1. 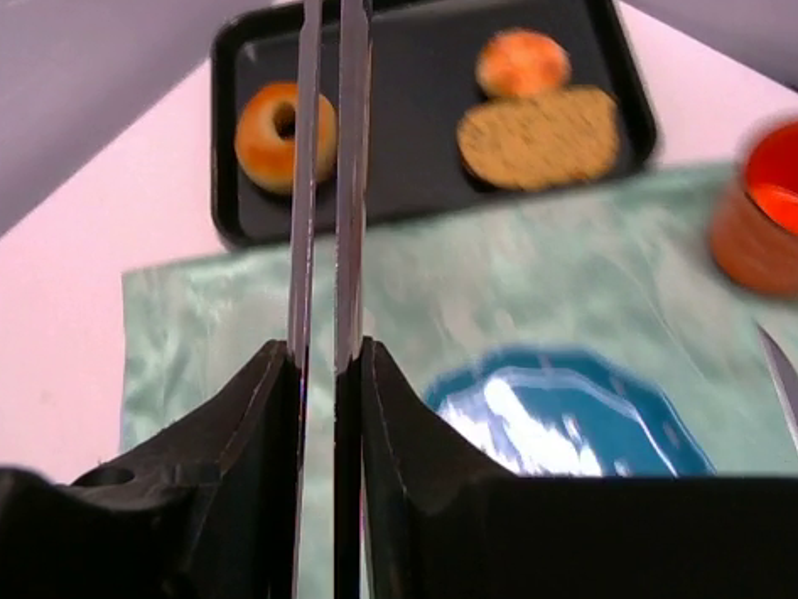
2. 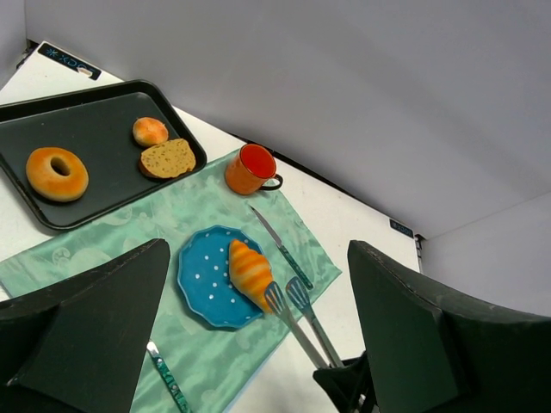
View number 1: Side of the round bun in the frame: right.
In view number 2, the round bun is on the left.
